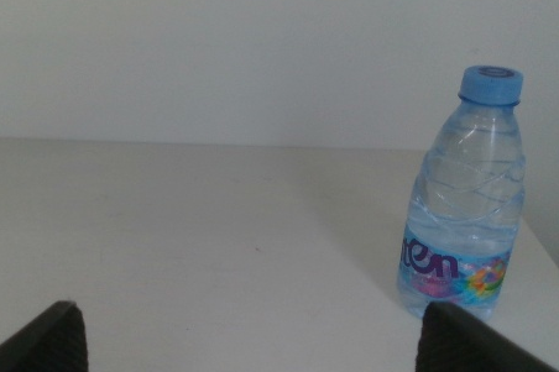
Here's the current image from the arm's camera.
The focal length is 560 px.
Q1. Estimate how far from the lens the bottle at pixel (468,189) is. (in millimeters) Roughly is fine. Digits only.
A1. 324

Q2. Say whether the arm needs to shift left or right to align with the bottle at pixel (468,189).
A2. right

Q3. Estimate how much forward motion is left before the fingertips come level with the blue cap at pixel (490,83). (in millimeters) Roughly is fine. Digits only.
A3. 204

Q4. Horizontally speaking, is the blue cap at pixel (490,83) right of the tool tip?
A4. yep

